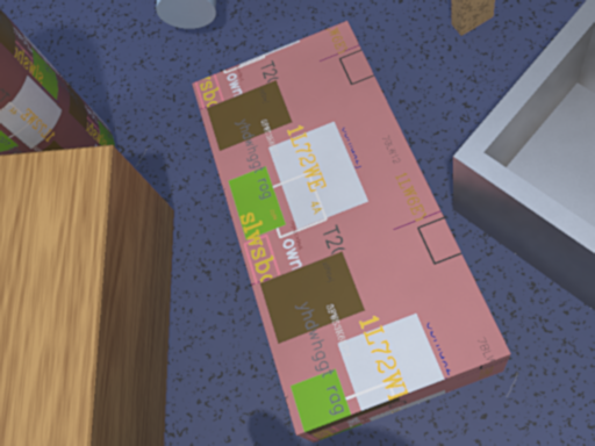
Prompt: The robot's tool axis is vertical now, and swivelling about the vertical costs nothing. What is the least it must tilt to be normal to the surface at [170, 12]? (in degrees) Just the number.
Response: 90

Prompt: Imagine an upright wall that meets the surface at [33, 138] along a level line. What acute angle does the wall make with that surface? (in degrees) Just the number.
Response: 0

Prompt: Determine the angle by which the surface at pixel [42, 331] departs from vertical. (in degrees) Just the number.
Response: 90

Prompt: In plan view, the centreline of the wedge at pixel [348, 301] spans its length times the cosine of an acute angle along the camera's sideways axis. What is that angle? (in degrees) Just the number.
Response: 71

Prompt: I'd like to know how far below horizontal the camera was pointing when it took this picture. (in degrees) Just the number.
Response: 68

